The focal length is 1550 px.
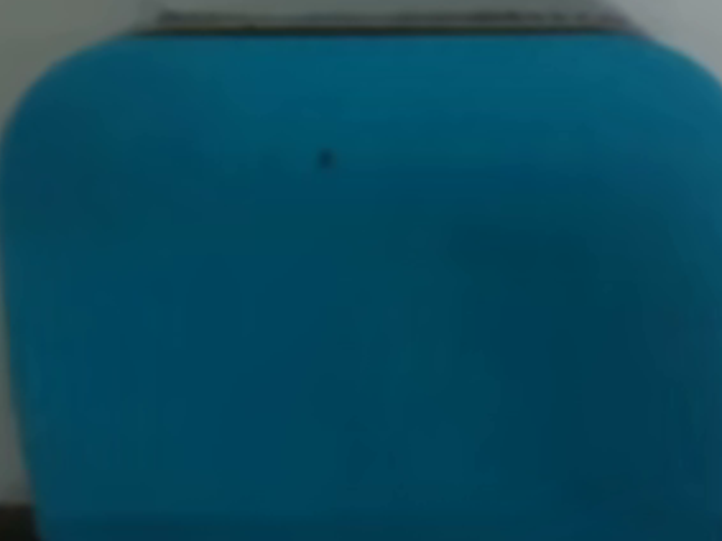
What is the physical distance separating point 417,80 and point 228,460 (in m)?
0.03

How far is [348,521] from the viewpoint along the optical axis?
0.388 feet

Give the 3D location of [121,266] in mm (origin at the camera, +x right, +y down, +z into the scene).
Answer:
(-18, 0, 113)

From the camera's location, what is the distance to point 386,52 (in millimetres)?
111

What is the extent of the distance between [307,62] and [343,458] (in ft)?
0.10

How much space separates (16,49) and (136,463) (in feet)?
0.14

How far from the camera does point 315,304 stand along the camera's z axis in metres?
0.11

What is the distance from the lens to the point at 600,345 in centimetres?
11.6

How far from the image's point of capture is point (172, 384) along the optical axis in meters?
0.12

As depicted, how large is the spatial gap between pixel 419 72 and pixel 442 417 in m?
0.03

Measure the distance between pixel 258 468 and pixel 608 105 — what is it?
0.04 metres

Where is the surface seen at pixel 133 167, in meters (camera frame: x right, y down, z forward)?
(-0.016, -0.007, 0.112)

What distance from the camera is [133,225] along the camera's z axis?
0.11m

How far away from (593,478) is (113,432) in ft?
0.12

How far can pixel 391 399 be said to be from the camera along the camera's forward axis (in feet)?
0.38

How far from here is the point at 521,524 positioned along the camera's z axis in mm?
119

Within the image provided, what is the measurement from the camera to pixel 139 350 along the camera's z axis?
0.12 metres

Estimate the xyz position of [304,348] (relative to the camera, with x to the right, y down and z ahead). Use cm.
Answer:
(-0.4, 0.6, 11.5)
